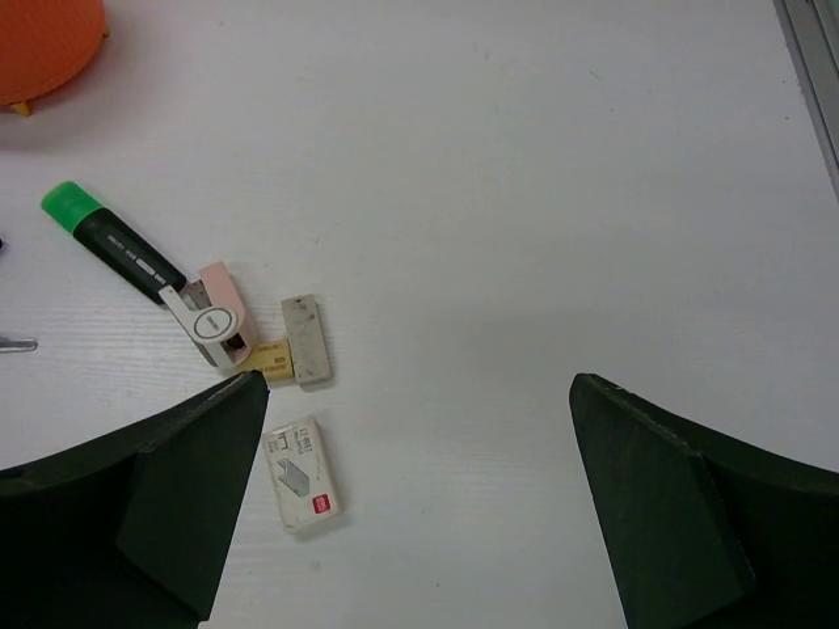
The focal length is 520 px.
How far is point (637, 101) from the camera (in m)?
0.408
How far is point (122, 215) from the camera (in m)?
0.339
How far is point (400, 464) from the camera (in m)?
0.295
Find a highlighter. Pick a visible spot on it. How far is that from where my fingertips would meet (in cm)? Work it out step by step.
Where the fingertips would meet: at (415, 384), depth ≈ 14.9 cm
Highlighter: at (95, 226), depth ≈ 31.8 cm
Forward = object depth - fingertip depth = 31.8 - 14.9 = 16.9 cm
Right of the fingertips ≈ -19.9 cm
Down from the fingertips ≈ -7.4 cm
Distance = sqrt(forward^2 + right^2 + down^2) = sqrt(16.9^2 + (-19.9)^2 + (-7.4)^2) = 27.1 cm
